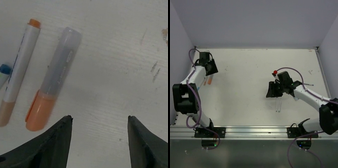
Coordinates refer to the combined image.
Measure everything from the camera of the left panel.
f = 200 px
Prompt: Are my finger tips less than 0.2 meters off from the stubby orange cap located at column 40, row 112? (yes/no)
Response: Yes.

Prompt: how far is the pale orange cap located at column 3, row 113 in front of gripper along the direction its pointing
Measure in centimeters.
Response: Roughly 4.1 centimeters ahead of the tips.

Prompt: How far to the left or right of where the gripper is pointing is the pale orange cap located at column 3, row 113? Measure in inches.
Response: For the pale orange cap located at column 3, row 113: 4.4 inches left.

